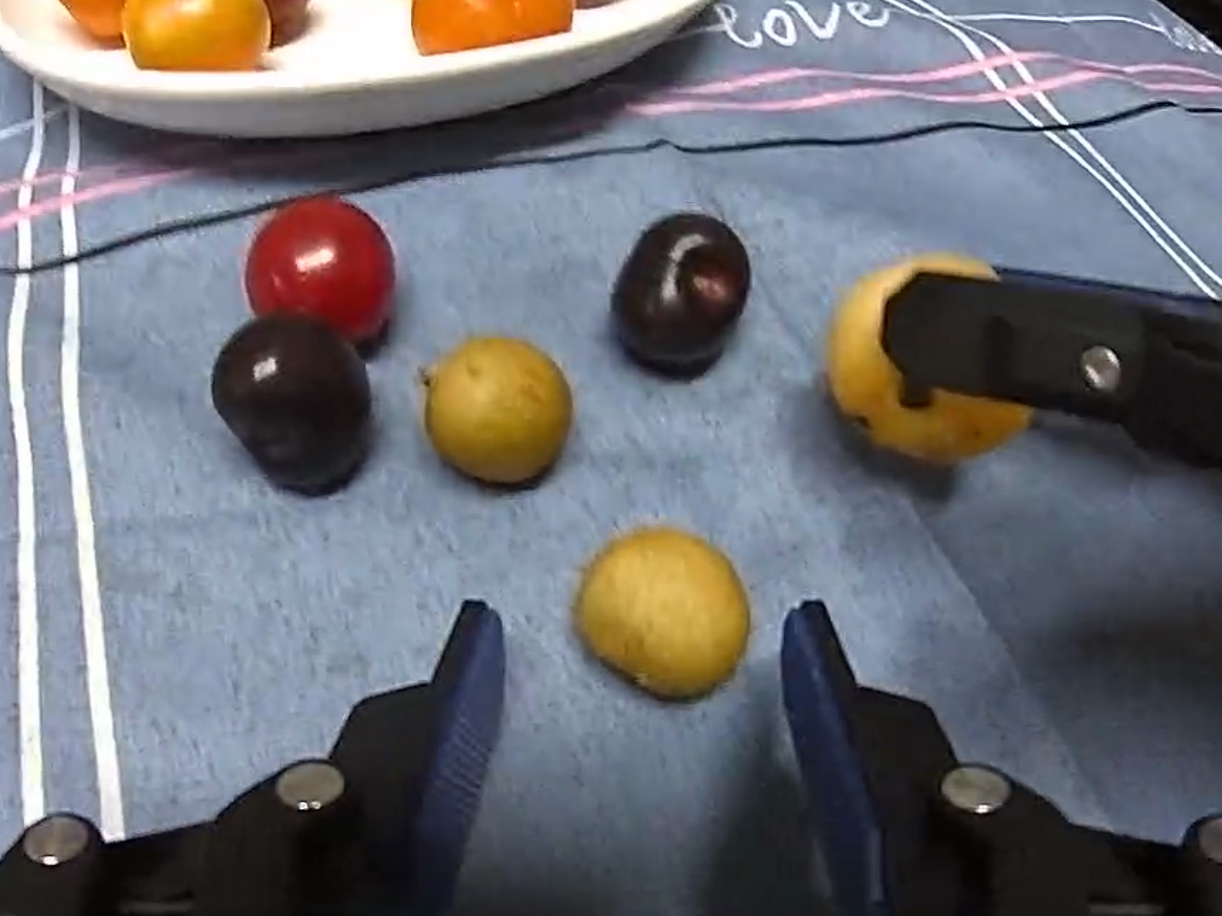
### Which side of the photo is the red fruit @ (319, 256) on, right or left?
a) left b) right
a

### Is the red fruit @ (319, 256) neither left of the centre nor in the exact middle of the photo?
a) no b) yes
a

